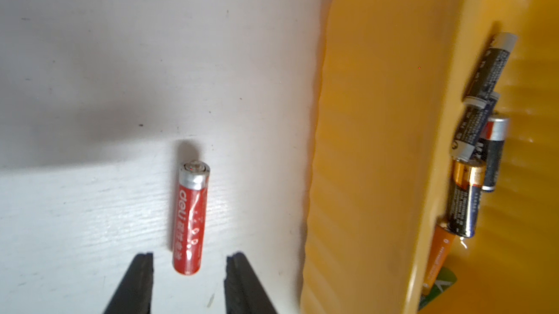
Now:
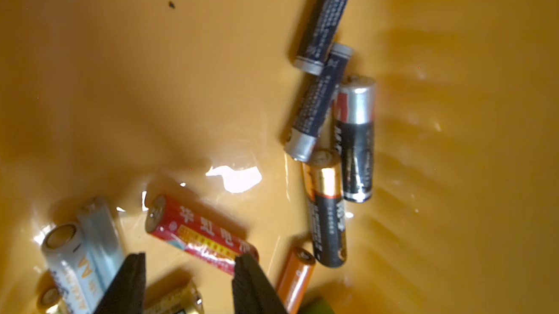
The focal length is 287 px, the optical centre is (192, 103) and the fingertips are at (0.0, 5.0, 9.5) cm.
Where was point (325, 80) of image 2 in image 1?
[484, 112]
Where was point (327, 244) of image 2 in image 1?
[467, 220]
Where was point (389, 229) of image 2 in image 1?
[503, 212]
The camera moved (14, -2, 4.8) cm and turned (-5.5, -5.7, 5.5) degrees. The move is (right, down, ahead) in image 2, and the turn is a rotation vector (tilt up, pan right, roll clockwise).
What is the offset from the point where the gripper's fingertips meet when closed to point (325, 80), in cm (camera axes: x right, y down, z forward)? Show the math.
Same point in image 1: (484, 112)
Lens distortion: small
With the camera's turn undone = (484, 112) rotated by (5.5, 5.7, -5.5) degrees = (549, 51)
Shift in x = 549 - 325 = 224 px
Pixels from centre = 549 - 192 = 357 px
Depth = (focal length · move right - pixels from centre · move ahead) / shift = (287 · 14 - 357 · 4.8) / 224 = (4018 - 1713.6) / 224 = 2304.4 / 224 = 10.3 cm
Right of the camera = (x - centre x) · depth / focal length = (325 - 192) · 10.3 / 287 = 4.8 cm
Down from the camera = (y - centre y) · depth / focal length = (80 - 103) · 10.3 / 287 = -0.8 cm
From the fingertips = (right, down, depth) - fingertips = (4.8, -0.8, 10.3) - (0.0, 5.0, 9.5) = (4.8, -5.8, 0.8) cm
Between the fingers? no
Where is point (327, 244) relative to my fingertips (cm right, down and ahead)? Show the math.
Same point in image 1: (467, 220)
Lens distortion: small
With the camera's turn undone = (467, 220) rotated by (5.5, 5.7, -5.5) degrees = (527, 170)
Shift in x = 527 - 327 = 200 px
Pixels from centre = 527 - 192 = 335 px
Depth = (focal length · move right - pixels from centre · move ahead) / shift = (287 · 14 - 335 · 4.8) / 200 = (4018 - 1608) / 200 = 2410 / 200 = 12.1 cm
Right of the camera ≈ 5.7 cm
Down from the camera ≈ 5.6 cm
From the fingertips = (right, down, depth) - fingertips = (5.7, 5.6, 12.1) - (0.0, 5.0, 9.5) = (5.7, 0.6, 2.6) cm
Between the fingers? no
